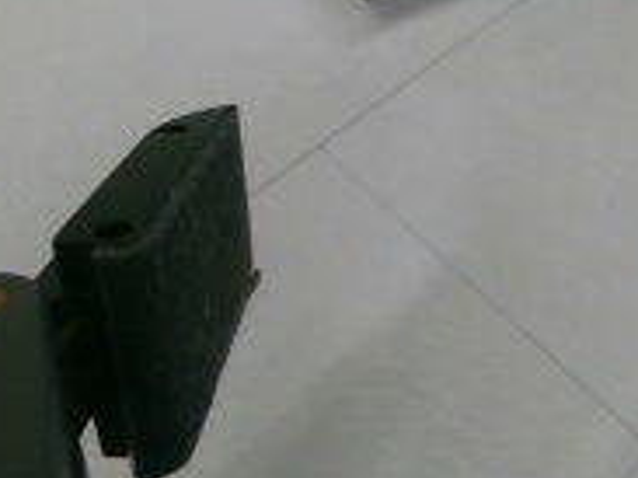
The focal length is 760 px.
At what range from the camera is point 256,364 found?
147 mm

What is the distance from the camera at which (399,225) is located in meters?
0.160

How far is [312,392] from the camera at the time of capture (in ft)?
0.470

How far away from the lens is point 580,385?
14.0cm

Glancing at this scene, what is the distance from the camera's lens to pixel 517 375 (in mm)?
142

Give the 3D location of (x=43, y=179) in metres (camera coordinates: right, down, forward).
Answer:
(-0.058, -0.013, 0.171)

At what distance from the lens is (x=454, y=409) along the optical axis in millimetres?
140

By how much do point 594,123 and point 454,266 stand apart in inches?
1.98

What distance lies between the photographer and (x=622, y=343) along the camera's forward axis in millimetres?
144

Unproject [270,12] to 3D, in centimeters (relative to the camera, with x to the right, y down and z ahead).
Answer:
(-1.1, -5.7, 19.2)

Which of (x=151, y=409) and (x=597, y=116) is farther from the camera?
(x=597, y=116)

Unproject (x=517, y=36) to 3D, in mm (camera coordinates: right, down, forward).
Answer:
(50, -50, 183)

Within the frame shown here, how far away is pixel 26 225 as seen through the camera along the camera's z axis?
165mm

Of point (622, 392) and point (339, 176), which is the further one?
point (339, 176)

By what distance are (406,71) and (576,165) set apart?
46 millimetres

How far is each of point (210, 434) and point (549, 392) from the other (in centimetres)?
6.3

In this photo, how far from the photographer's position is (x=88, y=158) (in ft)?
0.566

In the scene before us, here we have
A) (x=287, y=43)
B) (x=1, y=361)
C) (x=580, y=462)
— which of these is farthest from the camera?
(x=287, y=43)

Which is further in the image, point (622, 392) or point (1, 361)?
point (622, 392)

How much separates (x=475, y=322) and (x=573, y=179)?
4.1 centimetres

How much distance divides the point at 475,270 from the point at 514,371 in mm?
23

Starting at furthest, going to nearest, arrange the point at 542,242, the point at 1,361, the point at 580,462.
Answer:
the point at 542,242 → the point at 580,462 → the point at 1,361
